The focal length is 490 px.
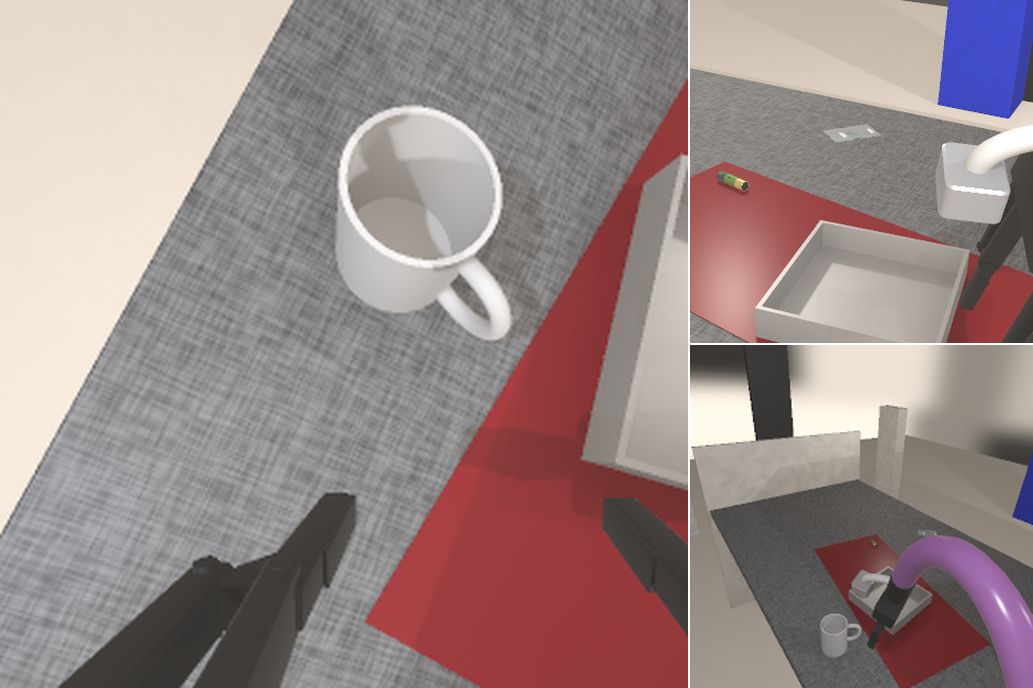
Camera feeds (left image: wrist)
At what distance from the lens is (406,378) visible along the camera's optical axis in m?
0.27

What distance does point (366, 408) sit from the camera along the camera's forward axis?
0.26 m

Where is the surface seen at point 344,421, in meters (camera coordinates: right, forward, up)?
(0.003, 0.263, -0.042)

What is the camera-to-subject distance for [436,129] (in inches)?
8.43

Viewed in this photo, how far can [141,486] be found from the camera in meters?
0.26

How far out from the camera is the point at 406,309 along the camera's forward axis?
0.872 ft

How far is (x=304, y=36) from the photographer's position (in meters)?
0.30

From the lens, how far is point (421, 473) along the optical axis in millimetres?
259

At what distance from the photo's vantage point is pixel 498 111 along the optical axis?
0.972 feet

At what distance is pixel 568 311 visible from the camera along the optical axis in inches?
10.82
